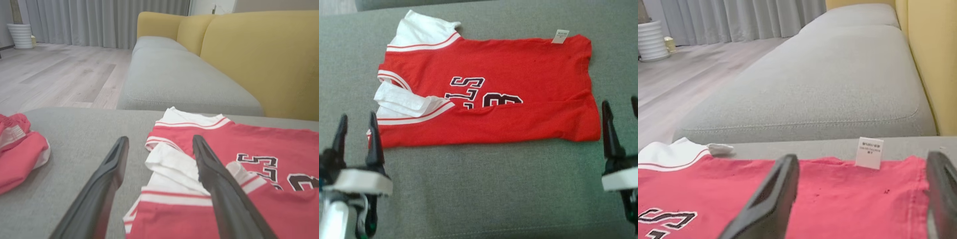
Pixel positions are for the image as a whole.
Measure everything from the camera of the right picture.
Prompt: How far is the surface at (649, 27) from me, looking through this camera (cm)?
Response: 345.1 centimeters.

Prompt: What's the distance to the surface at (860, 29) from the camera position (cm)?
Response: It's about 139.7 centimeters away.

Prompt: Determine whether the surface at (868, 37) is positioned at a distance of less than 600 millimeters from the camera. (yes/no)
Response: no

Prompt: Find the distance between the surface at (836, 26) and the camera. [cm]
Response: Close to 159.3 centimeters.

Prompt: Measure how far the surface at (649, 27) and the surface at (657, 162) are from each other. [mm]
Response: Around 3390 millimeters, point to point.

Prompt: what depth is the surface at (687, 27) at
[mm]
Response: Maybe 4196 millimeters.

